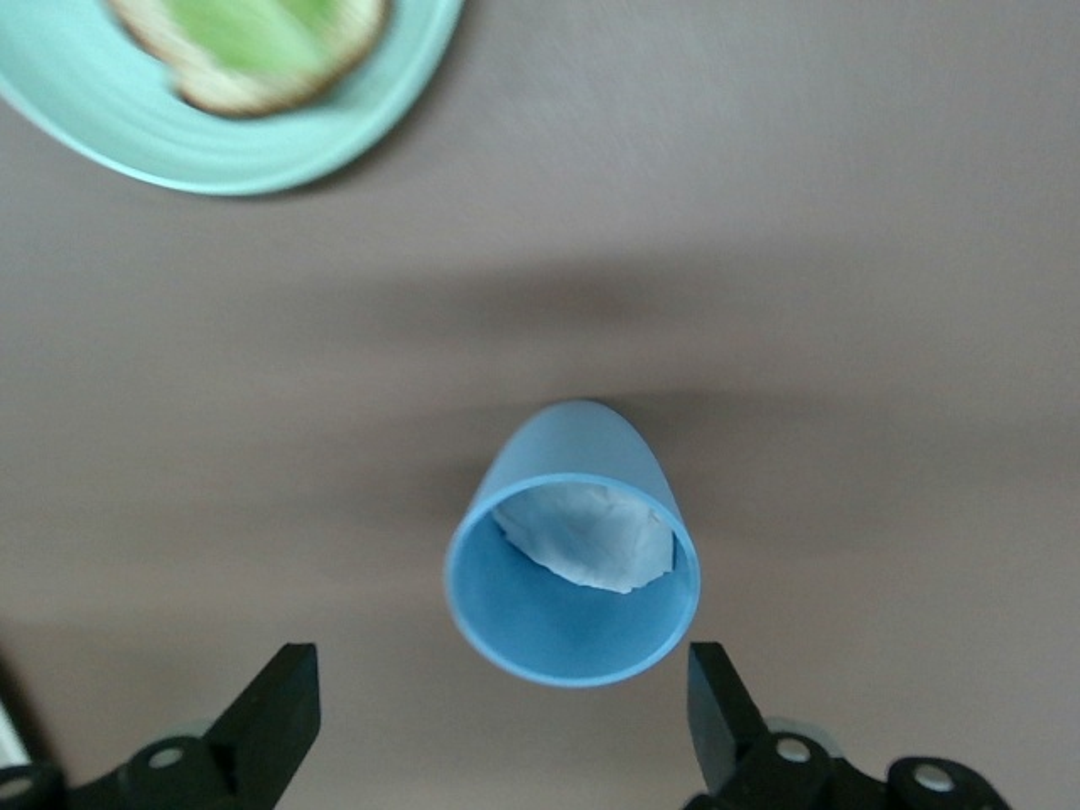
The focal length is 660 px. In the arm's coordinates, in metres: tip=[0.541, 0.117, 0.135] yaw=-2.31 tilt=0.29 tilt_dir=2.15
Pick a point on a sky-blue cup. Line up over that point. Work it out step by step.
Sky-blue cup: pixel (552, 631)
Spot straight below the gripper: (536, 480)
Gap right in the picture: about 0.008 m
Gap up in the picture: about -0.043 m
Picture right, in the arm's axes = (cos(yaw), sin(yaw)) = (cos(-2.31), sin(-2.31)) = (-0.674, -0.739)
Picture up, in the arm's axes = (-sin(yaw), cos(yaw)) = (0.739, -0.674)
Move = gap right * picture right + gap up * picture up = 0.008 * (-0.674, -0.739) + (-0.043) * (0.739, -0.674) = (-0.037, 0.023) m
Target = tip + move = (0.541, 0.117) + (-0.037, 0.023) = (0.504, 0.140) m
Distance to move = sqrt((-0.037)^2 + 0.023^2) = 0.044 m
Already lined up (within 0.02 m)? 0.044 >= 0.02, so no
